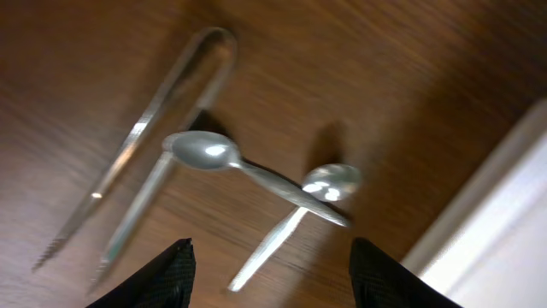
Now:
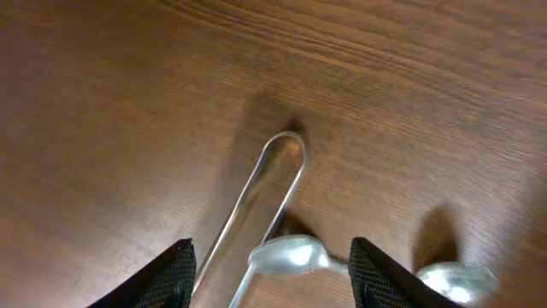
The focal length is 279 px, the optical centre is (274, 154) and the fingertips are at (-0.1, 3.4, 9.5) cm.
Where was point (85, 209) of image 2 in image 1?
out of view
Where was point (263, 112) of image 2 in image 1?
[201, 13]
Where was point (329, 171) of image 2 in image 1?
[249, 80]
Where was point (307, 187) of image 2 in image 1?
[228, 92]
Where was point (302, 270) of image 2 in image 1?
[214, 167]
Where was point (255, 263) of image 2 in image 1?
[171, 151]
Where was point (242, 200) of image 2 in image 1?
[166, 97]
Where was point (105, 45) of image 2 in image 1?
out of view
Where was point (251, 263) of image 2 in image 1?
[167, 149]
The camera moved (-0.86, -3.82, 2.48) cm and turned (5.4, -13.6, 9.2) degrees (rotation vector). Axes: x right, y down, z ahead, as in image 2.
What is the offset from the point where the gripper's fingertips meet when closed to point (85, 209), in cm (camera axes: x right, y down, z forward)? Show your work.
In image 1: out of view, so can't triangulate
Depth by eye ≈ 19.2 cm
Right of the camera ≈ -13.2 cm
Down from the camera ≈ 3.8 cm
Offset = (right, down, depth) − fingertips = (-13.2, 3.8, 19.2) − (-0.1, 3.4, 9.5) = (-13.1, 0.4, 9.7) cm
Would closing now pinch that exact spot? no
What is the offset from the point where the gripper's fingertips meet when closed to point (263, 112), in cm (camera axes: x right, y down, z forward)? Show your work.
In image 1: (201, 13)
Lens distortion: small
Without the rotation = (201, 13) rotated by (-5.4, 13.6, -9.2) degrees = (252, 57)
Shift in y = 57 − 112 = -55 px
Pixels from centre = 57 − 154 = -97 px
Depth = (focal length × move down − pixels from centre × move ahead) / shift = (279 × (-3.82) − (-97) × 2.48) / (-55) = (-1065.78 − (-240.56)) / (-55) = -825.22 / (-55) = 15.0 cm
Right of the camera = (x − centre x) × depth / focal length = (263 − 274) × 15.0 / 279 = -0.6 cm
Down from the camera = (y − centre y) × depth / focal length = (112 − 154) × 15.0 / 279 = -2.3 cm
Offset = (right, down, depth) − fingertips = (-0.6, -2.3, 15.0) − (-0.1, 3.4, 9.5) = (-0.5, -5.7, 5.5) cm
Would closing now pinch that exact spot? no
